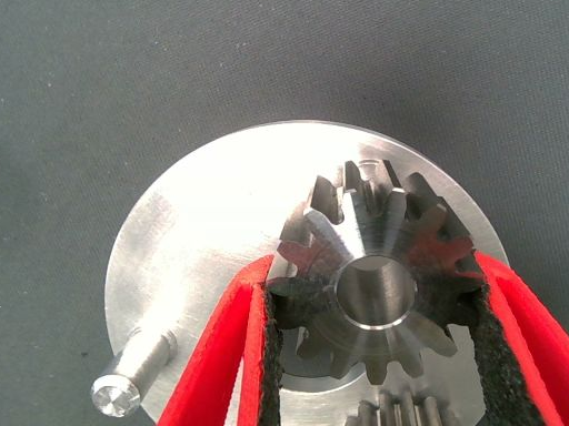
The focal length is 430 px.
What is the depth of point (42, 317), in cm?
15.3
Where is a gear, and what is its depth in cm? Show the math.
Pixel: (378, 247)
Endpoints: (283, 229), (469, 322)
Size in the image = √((469 - 283)² + (322 - 229)²) = 208 px
Actual size ≈ 4.1 cm
Depth = focal length · actual size / size in the image = 430 · 4.1 / 208 = 8.5 cm
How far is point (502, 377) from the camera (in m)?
0.071
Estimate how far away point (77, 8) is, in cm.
12.6
